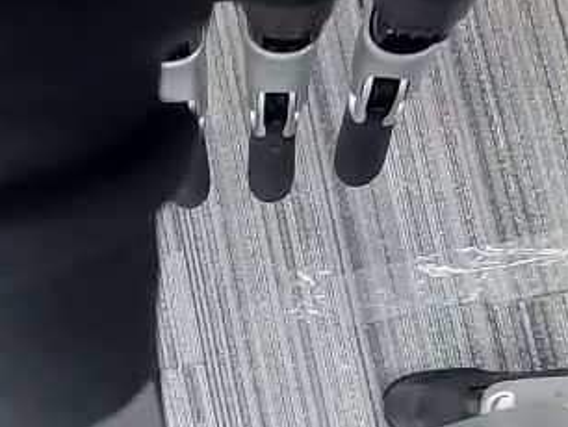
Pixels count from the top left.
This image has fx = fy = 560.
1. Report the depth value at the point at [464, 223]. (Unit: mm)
Seen from the camera, the point at [464, 223] lies at a depth of 613 millimeters.
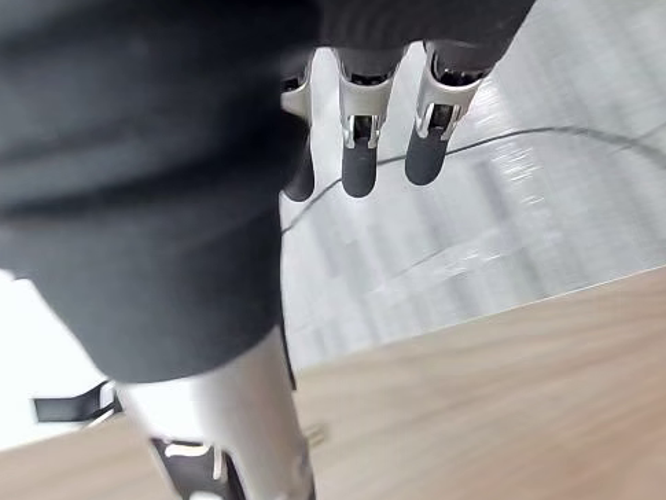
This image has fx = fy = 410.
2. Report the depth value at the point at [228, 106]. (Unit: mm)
Seen from the camera, the point at [228, 106] lies at a depth of 50 millimeters.
